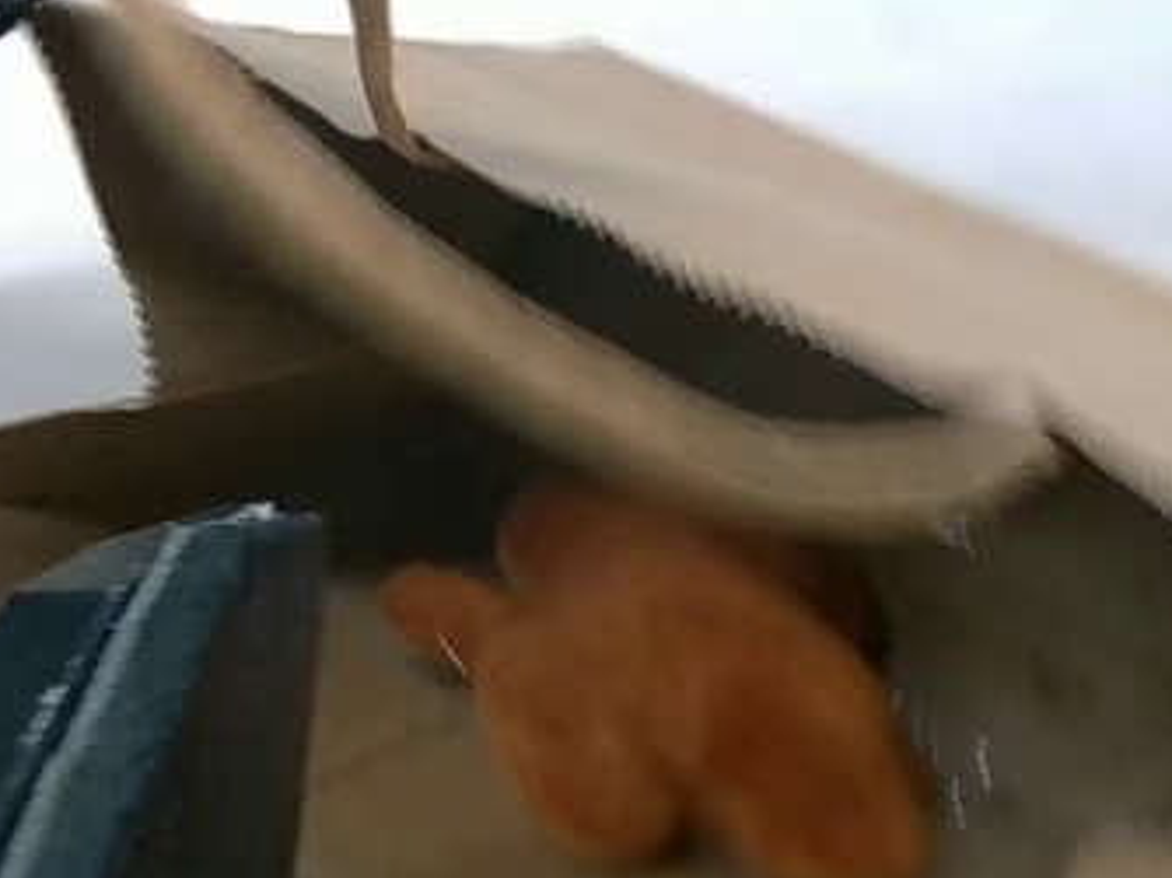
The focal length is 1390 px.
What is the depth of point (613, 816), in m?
0.20
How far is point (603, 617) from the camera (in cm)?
20.9
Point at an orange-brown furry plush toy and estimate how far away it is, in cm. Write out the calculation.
Location: (666, 662)
Edge pixels: (393, 624), (905, 752)
Size in the image = √((905 − 393)² + (752 − 624)²) = 528 px
Real size ≈ 8.3 cm
Depth = focal length × real size / size in the image = 1390 × 8.3 / 528 = 21.9 cm
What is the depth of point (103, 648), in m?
0.07
